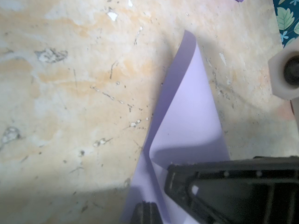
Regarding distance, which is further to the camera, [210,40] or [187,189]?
[210,40]

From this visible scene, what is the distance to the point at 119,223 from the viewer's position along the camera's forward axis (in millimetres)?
84

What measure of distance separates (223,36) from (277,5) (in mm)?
488

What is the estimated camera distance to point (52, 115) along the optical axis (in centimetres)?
7.7

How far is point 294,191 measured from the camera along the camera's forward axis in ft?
0.22

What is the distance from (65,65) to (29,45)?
0.02m

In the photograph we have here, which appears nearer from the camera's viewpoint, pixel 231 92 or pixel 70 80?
pixel 70 80

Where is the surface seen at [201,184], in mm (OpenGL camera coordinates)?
(26, -35, -77)

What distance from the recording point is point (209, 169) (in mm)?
80

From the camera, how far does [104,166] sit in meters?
0.09

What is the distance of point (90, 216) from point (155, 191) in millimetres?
42

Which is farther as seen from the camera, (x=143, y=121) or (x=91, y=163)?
(x=143, y=121)

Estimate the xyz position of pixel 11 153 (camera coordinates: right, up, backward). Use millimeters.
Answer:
(-59, -17, -65)

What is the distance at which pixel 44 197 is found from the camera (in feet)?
0.22

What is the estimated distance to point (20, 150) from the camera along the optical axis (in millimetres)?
67

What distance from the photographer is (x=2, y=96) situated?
0.222 ft

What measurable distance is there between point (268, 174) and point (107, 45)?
11.3cm
